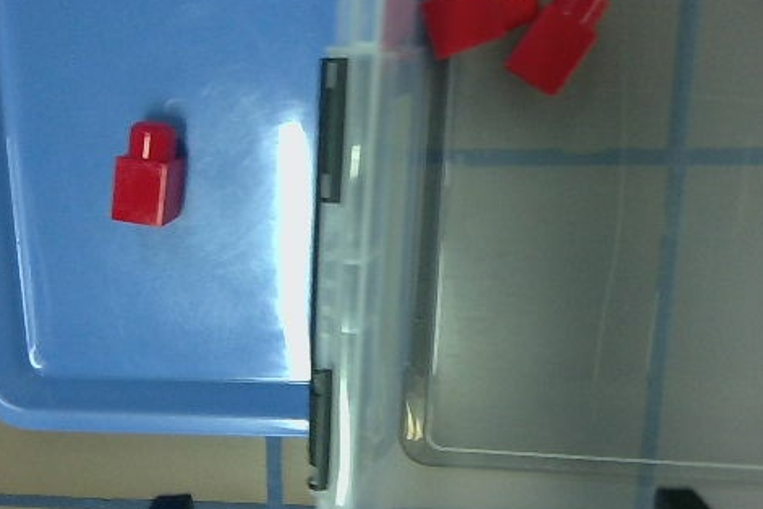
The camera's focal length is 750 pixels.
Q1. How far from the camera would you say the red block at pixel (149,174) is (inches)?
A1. The depth is 17 inches.

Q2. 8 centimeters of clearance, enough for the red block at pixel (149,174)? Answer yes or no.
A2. yes

